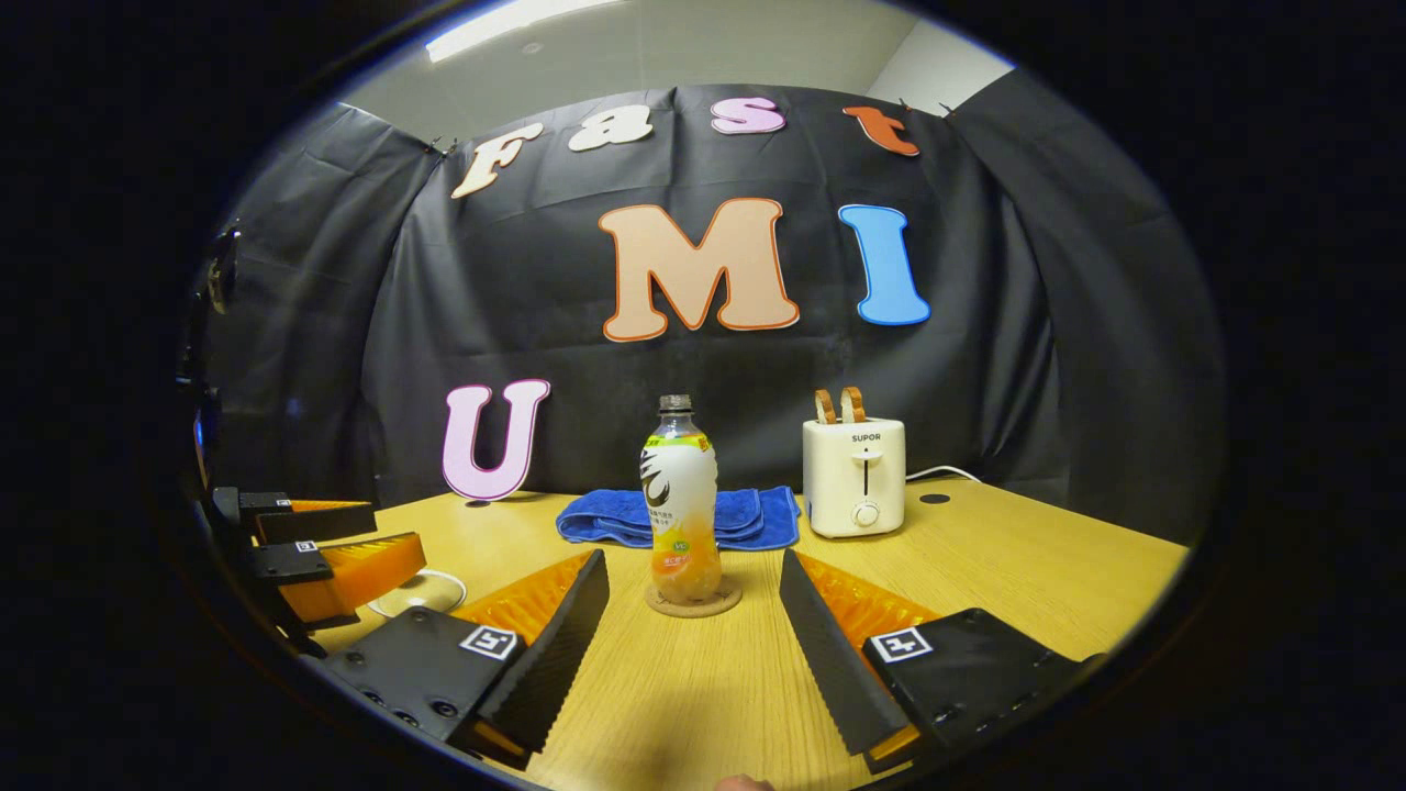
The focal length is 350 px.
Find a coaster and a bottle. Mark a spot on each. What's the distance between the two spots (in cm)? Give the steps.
Coaster: at (720, 602), depth ≈ 28.2 cm
Bottle: at (676, 457), depth ≈ 26.5 cm
Difference across the image ≈ 16.9 cm
Depth difference = 28.2 - 26.5 = 1.7 cm
Distance = √(difference across the image² + depth difference²) = √(16.9² + 1.7²) = 17.0 cm
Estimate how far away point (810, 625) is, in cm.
9.7
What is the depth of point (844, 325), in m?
0.613
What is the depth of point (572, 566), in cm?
12.2
